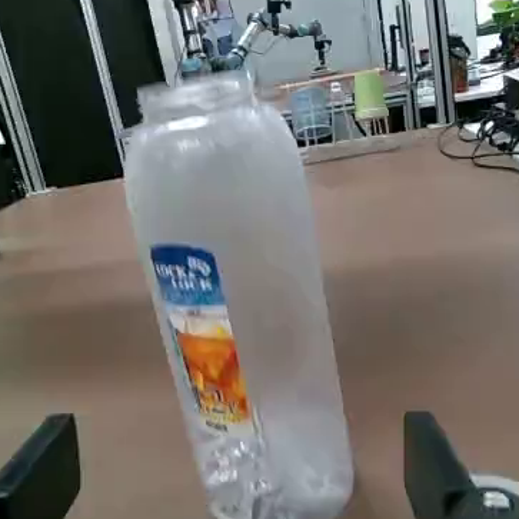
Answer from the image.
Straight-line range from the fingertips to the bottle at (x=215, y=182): 12.1 cm.
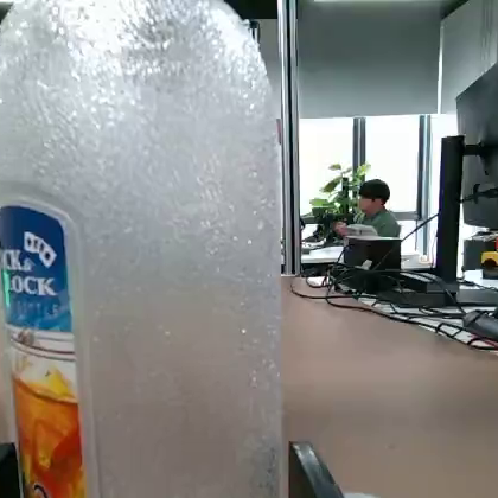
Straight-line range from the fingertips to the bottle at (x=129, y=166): 9.6 cm.
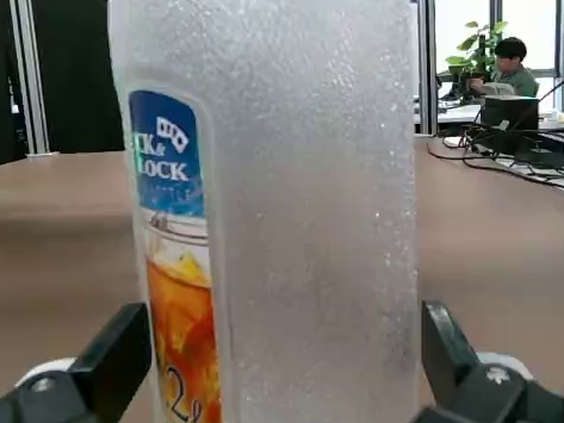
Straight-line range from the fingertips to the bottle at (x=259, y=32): 9.4 cm.
